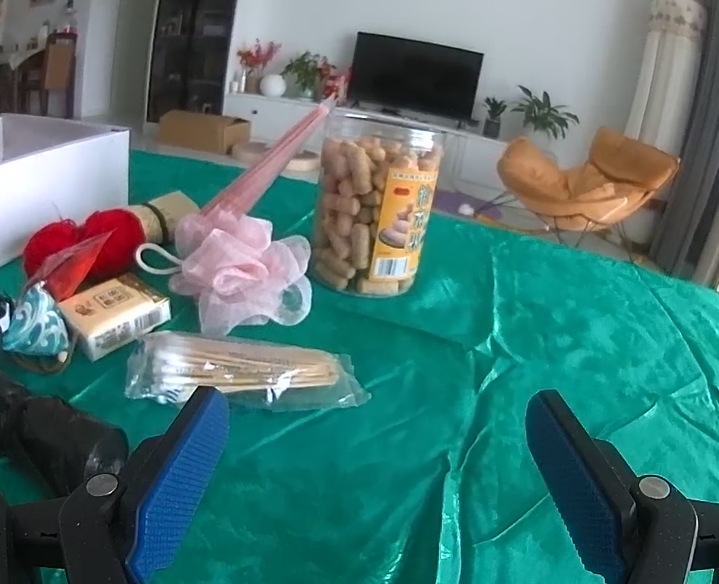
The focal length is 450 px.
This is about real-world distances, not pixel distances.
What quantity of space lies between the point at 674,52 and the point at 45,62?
192.64 inches

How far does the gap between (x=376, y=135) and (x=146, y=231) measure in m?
0.23

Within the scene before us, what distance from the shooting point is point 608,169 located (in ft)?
6.37

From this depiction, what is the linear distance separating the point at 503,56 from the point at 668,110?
3.580 ft

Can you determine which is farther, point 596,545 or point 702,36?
point 702,36

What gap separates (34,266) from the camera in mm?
296

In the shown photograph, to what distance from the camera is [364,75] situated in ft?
9.02

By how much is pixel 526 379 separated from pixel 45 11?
17.537ft

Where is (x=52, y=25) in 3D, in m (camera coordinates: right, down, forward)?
(-3.163, -2.651, 3.167)

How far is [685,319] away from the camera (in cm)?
45.2

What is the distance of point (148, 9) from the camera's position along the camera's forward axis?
3.27 meters

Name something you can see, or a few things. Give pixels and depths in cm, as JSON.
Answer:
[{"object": "snack jar", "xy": [376, 213], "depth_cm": 36.2}]

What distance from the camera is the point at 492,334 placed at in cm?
36.5

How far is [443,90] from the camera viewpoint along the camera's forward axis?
265.7 cm

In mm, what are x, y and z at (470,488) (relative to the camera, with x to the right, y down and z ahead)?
(59, 107, 222)

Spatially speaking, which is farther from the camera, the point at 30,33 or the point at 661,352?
the point at 30,33

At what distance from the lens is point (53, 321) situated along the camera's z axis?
0.810 feet

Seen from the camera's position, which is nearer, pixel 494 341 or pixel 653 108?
pixel 494 341
